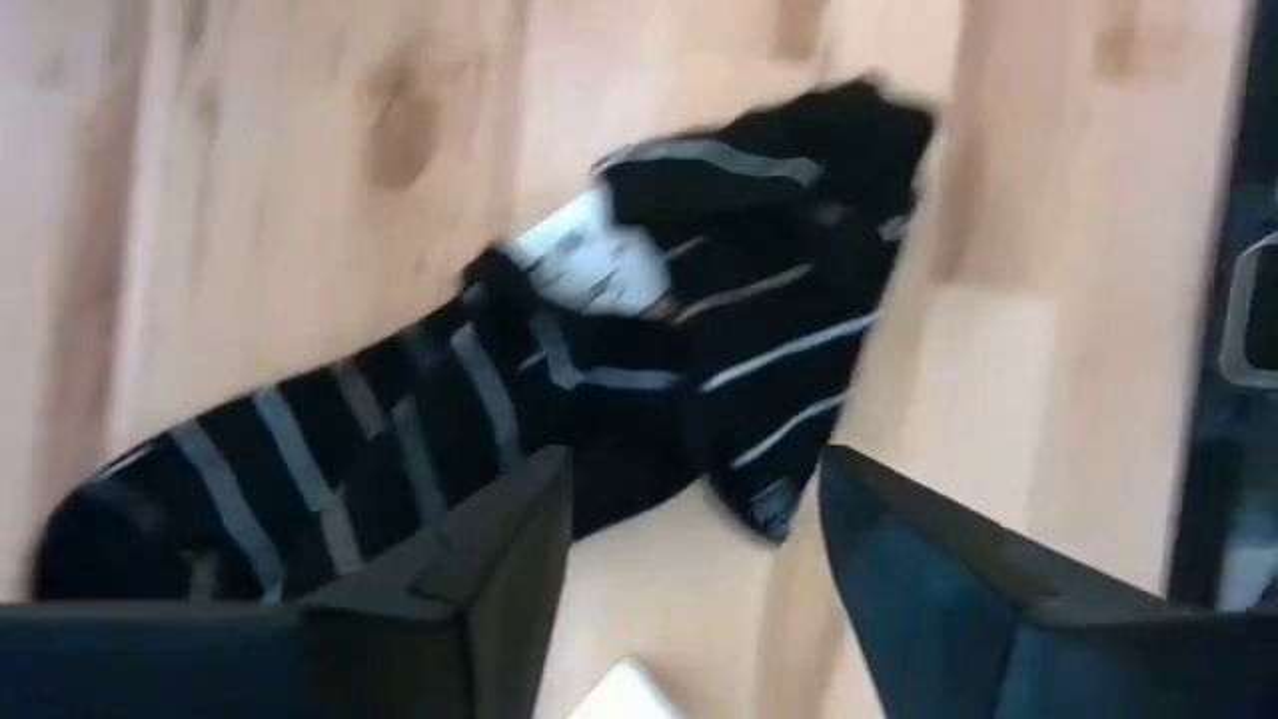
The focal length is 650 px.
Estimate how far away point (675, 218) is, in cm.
17.2
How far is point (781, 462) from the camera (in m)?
0.164
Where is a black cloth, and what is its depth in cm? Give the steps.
Location: (276, 490)
Edges: (43, 543), (882, 290)
Size in the image = sqrt((882 - 43)**2 + (543 - 290)**2) = 876 px
Physical size ~ 22.5 cm
Distance from the camera = focal length * physical size / size in the image = 650 * 22.5 / 876 = 16.7 cm
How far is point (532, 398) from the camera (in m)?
0.163
